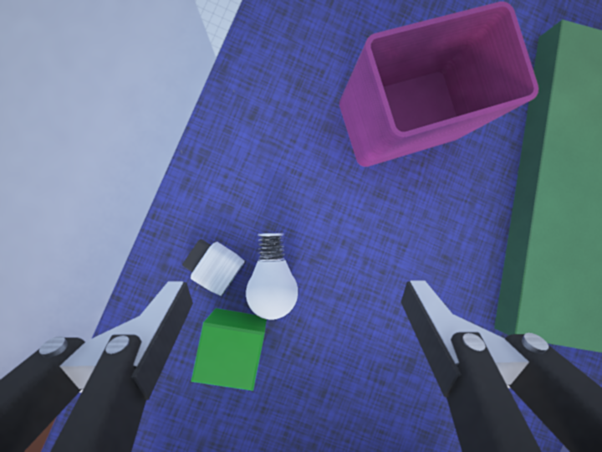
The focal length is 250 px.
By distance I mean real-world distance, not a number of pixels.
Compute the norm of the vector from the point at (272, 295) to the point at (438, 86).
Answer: roughly 15.5 cm
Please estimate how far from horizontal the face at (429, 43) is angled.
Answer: roughly 90°
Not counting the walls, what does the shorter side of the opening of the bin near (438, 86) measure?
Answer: roughly 4.0 cm
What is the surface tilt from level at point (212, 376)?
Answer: roughly 0°
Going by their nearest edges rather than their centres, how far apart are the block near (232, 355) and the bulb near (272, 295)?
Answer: roughly 0.4 cm
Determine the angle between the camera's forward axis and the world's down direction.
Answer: roughly 5°
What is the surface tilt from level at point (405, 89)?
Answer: roughly 0°
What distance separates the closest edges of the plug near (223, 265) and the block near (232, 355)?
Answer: roughly 0.9 cm
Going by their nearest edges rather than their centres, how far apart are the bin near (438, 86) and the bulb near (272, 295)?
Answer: roughly 6.1 cm
